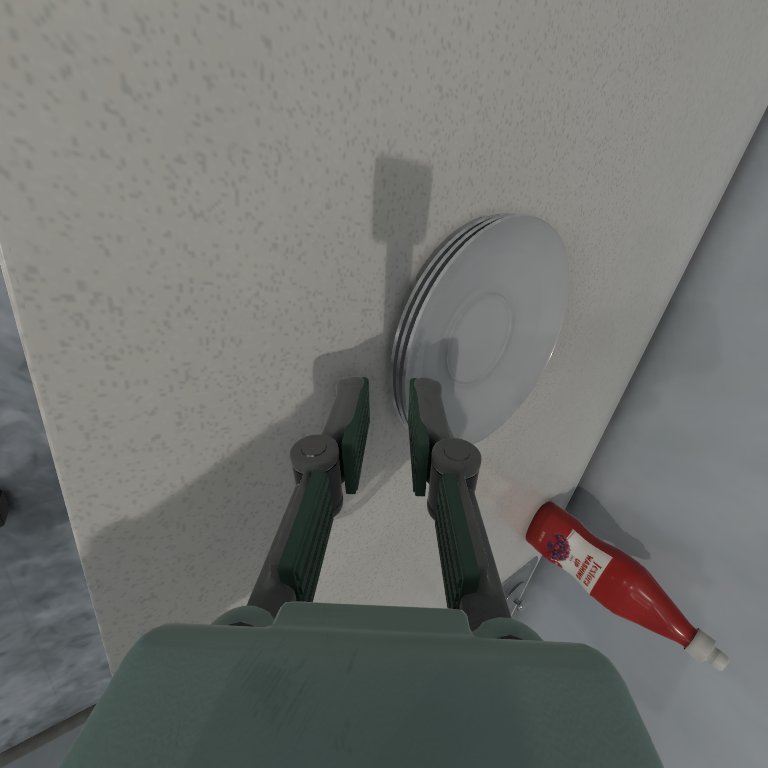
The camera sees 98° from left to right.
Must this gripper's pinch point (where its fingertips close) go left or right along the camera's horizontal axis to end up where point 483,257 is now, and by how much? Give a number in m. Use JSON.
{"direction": "right", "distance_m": 0.049}

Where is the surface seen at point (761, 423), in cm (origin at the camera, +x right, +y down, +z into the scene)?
(45.6, 4.8, 39.8)

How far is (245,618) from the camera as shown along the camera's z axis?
61mm

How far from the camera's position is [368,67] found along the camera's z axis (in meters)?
0.12

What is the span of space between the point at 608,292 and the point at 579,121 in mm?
176

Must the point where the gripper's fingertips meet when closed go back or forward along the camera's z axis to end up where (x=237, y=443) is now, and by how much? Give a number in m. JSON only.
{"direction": "forward", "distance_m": 0.019}

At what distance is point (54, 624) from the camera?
1.06m

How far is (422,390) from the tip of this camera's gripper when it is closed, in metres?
0.02

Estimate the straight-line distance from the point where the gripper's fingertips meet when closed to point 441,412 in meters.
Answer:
0.03

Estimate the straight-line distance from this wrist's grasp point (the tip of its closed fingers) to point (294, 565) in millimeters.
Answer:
72

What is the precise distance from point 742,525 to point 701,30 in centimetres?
52.4

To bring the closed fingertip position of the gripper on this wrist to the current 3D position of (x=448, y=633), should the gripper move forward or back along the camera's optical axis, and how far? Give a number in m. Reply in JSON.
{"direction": "back", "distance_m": 0.084}

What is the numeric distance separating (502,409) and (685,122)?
292 mm

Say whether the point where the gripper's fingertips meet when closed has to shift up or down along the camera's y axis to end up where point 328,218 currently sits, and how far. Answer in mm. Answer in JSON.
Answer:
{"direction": "up", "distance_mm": 84}

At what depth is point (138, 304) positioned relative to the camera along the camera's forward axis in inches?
4.39

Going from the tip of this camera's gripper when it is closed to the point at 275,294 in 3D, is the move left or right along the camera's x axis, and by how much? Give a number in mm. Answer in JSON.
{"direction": "left", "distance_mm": 47}

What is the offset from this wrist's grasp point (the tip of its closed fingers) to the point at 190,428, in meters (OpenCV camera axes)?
(-0.083, 0.004, 0.003)

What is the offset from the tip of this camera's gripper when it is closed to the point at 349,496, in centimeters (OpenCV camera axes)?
(-2.5, 6.0, 8.4)

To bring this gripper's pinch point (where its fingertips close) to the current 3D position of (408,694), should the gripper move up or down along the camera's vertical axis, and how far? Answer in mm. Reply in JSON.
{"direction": "down", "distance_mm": 25}

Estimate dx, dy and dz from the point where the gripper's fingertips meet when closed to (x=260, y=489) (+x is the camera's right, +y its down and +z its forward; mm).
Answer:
(-67, 41, 38)
